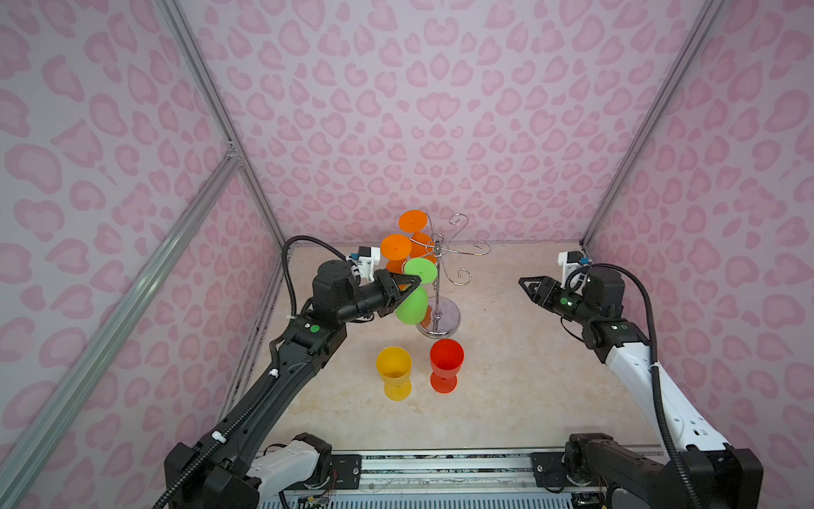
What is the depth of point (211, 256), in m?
0.871
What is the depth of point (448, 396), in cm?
86.9
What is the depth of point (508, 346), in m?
0.956
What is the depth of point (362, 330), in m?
0.994
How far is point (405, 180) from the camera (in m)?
1.057
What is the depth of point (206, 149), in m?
0.836
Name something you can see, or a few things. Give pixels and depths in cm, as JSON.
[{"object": "yellow plastic wine glass", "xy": [393, 363], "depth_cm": 80.4}, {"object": "red plastic wine glass", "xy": [446, 356], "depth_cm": 76.4}, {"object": "chrome wine glass rack", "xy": [442, 318], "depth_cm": 104.2}, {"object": "diagonal aluminium frame bar", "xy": [169, 253], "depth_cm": 67.2}]
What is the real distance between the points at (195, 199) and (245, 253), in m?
0.267
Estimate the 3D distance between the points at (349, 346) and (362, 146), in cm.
60.9
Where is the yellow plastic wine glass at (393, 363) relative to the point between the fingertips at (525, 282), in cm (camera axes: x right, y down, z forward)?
-33.2, 20.5, 1.1
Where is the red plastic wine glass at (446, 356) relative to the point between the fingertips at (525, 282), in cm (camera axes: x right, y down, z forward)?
-20.0, 17.8, -2.9
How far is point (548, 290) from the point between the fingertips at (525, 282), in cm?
10.7
